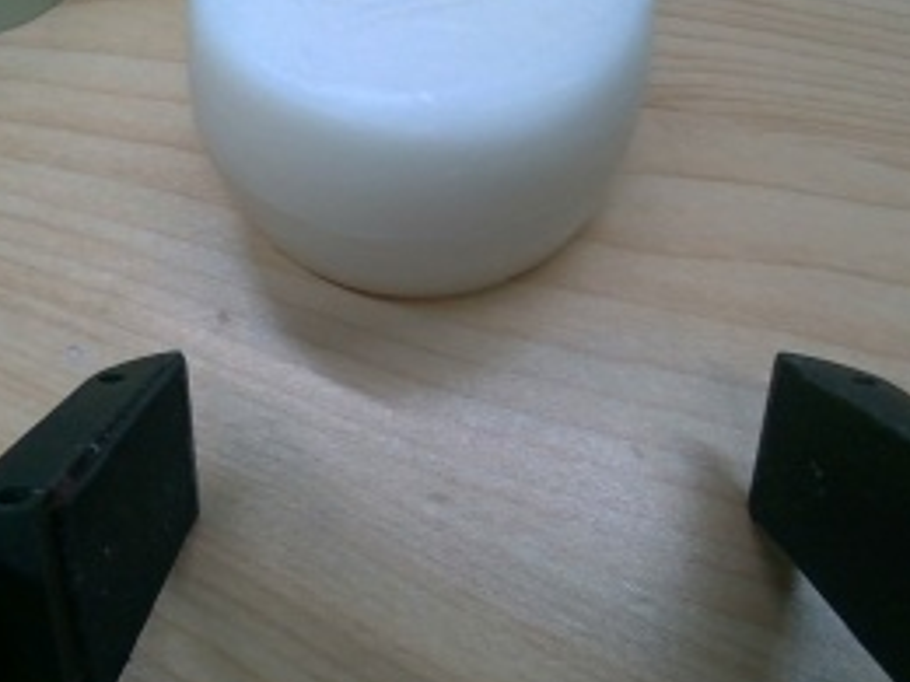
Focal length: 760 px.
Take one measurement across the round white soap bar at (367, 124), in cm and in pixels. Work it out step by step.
Actual size ≈ 5.7 cm
Edges: (201, 124), (631, 124)
Size in pixels = 631 − 201 = 430 px
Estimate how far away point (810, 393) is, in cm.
8.1
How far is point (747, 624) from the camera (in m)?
0.098
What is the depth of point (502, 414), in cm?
11.1
